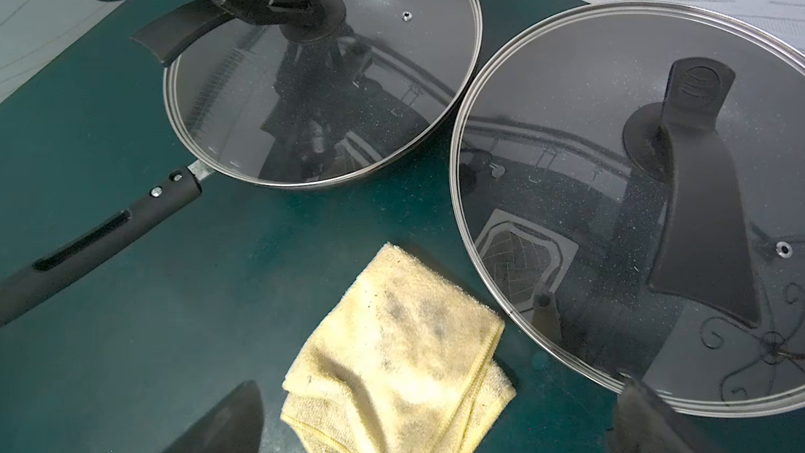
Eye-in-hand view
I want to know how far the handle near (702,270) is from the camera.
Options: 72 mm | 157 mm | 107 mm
157 mm
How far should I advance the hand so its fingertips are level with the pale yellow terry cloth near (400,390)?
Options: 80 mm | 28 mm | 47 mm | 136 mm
136 mm
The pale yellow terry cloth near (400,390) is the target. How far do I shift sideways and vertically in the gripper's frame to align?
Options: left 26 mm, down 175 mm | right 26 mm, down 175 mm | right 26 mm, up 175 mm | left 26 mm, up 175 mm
left 26 mm, down 175 mm
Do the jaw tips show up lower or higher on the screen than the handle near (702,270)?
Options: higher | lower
lower
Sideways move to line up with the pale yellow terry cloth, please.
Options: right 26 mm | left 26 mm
left 26 mm
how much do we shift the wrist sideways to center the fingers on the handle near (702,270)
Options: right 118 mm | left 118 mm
right 118 mm
